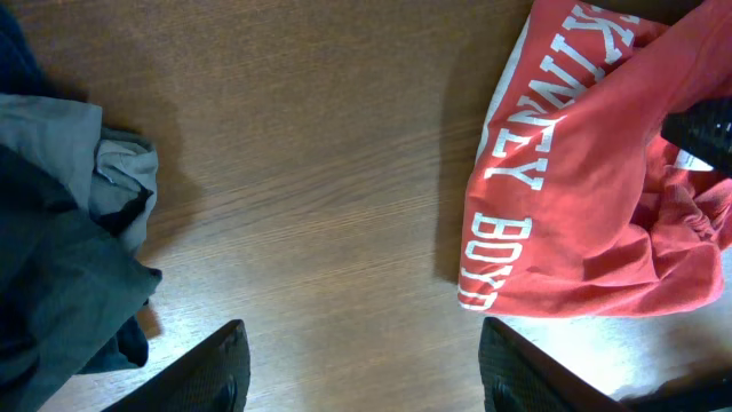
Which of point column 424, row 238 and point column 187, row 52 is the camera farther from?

point column 424, row 238

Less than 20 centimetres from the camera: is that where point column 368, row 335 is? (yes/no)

no

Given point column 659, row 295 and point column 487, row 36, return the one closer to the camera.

point column 487, row 36

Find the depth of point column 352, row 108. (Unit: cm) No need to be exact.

27

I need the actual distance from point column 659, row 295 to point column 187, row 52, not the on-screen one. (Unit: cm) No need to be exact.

41

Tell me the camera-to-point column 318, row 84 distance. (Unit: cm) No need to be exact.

26

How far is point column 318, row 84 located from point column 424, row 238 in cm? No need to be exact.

15

